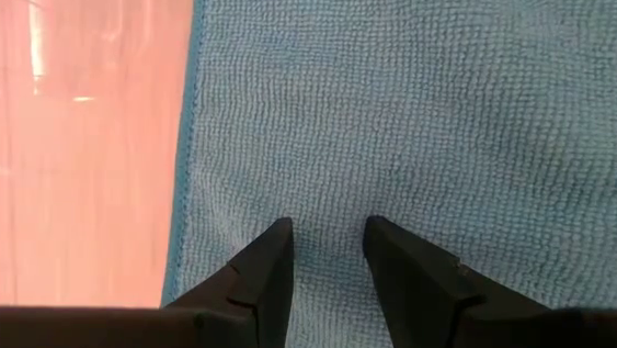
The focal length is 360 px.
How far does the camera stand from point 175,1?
12.3 centimetres

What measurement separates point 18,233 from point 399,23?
0.570 ft

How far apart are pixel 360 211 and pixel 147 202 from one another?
0.259ft

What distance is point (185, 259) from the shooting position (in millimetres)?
131

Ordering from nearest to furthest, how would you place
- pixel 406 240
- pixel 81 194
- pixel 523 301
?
pixel 523 301 < pixel 406 240 < pixel 81 194

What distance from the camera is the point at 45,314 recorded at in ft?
0.112

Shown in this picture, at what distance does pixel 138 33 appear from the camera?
0.127 m

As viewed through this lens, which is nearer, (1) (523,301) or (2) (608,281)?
(1) (523,301)

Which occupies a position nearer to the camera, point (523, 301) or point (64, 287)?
point (523, 301)

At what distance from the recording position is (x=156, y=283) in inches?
5.27

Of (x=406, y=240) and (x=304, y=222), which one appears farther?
(x=304, y=222)

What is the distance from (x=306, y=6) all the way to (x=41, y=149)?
12.1 centimetres

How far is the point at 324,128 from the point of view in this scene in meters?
0.118

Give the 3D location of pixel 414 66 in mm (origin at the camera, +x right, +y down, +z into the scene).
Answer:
(32, -33, 109)

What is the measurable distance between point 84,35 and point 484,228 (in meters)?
0.156

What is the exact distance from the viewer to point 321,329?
122mm

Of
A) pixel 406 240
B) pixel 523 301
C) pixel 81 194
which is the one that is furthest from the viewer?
pixel 81 194

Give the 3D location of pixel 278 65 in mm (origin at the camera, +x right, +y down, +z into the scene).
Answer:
(-10, -37, 121)

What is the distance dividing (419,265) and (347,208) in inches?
1.75

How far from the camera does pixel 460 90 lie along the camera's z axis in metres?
0.106

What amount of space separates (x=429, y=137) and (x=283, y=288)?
0.063 metres

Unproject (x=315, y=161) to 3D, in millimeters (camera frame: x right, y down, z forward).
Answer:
(2, -4, 119)

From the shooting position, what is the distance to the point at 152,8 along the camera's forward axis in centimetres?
12.5
